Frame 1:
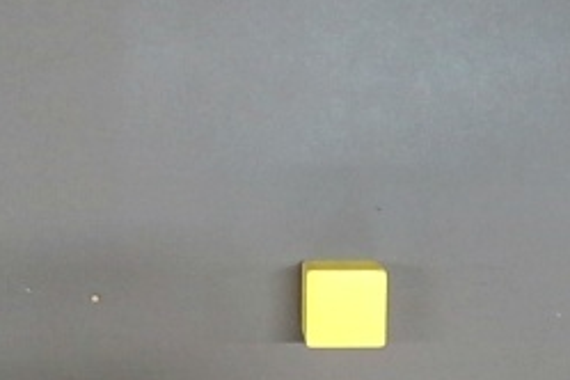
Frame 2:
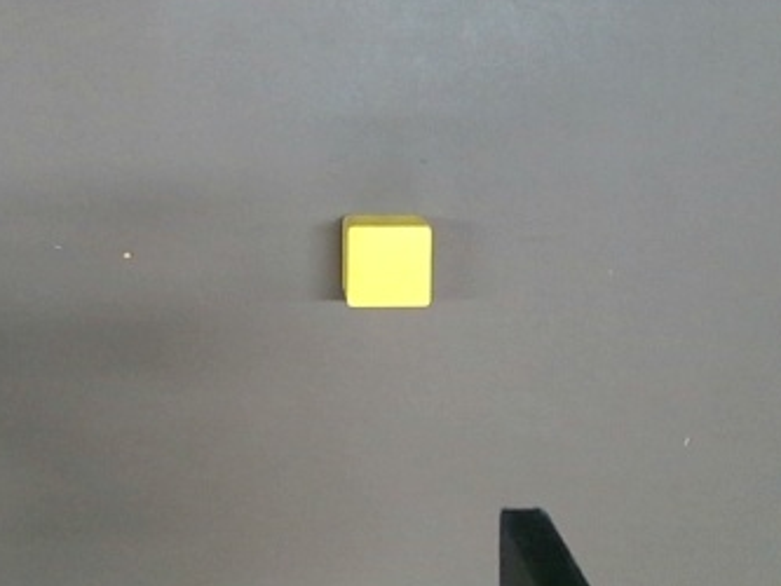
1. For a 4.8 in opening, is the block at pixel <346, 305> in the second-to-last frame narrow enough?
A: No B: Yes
B
